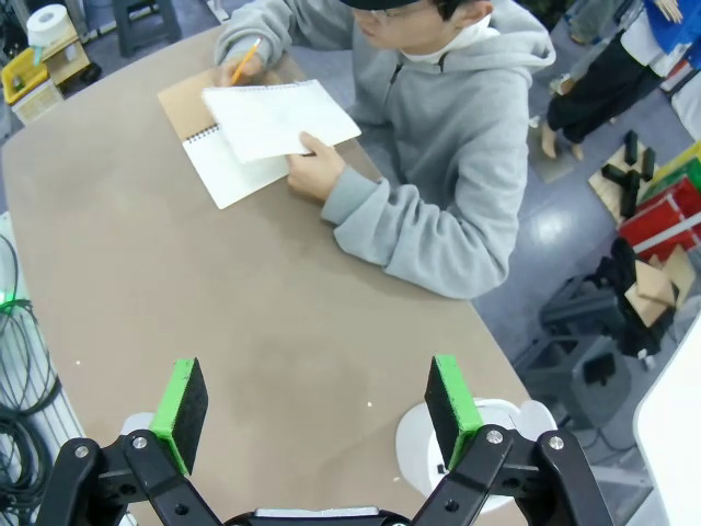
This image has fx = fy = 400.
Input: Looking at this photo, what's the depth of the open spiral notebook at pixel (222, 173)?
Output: Roughly 58.5 centimeters from the viewpoint.
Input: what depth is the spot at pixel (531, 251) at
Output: 170.1 centimeters.
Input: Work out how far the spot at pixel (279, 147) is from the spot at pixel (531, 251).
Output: Somewhere around 150.3 centimeters.
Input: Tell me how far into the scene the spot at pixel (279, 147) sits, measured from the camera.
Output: Estimated at 52.2 centimeters.
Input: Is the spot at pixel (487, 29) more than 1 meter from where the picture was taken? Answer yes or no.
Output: No
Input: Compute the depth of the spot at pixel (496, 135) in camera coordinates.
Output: Depth: 51.5 centimeters.
